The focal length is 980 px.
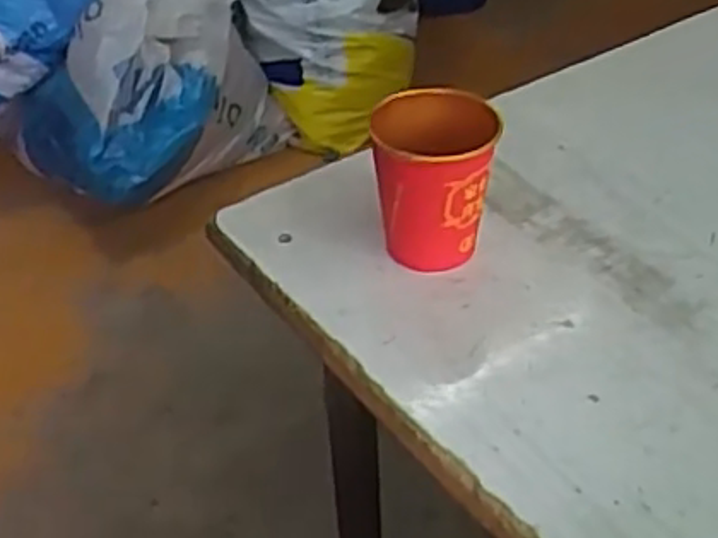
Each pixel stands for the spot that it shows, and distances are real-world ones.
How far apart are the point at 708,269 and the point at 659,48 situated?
25.7cm

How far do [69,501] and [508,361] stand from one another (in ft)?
3.345

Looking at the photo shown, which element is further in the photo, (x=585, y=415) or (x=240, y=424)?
(x=240, y=424)

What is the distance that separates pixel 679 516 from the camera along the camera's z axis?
1.393 ft

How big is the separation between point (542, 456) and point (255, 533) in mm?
902

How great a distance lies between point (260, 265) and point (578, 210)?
0.643 ft

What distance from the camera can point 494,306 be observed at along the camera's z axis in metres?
0.539

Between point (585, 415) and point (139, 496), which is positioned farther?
point (139, 496)

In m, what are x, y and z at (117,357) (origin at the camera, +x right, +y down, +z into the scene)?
(-0.371, 0.136, 1.493)

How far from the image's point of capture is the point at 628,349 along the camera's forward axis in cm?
50.8

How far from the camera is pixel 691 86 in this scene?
703 millimetres

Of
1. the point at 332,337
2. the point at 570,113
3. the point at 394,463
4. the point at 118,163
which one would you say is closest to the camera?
the point at 332,337

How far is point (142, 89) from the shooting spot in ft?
5.510

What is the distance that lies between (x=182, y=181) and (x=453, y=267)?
1.330 metres

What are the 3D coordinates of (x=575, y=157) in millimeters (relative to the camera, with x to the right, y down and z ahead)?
(141, -73, 640)

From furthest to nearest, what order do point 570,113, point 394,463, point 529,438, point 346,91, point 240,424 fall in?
point 346,91 > point 240,424 > point 394,463 > point 570,113 > point 529,438

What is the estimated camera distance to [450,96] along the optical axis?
552 mm

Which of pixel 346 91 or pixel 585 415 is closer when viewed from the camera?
pixel 585 415

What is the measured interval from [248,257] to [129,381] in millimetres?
934

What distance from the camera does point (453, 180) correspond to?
1.680 ft

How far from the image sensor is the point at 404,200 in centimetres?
53.0

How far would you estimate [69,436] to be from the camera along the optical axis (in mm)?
1395

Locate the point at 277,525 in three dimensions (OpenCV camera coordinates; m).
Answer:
(-0.108, 0.342, 1.296)
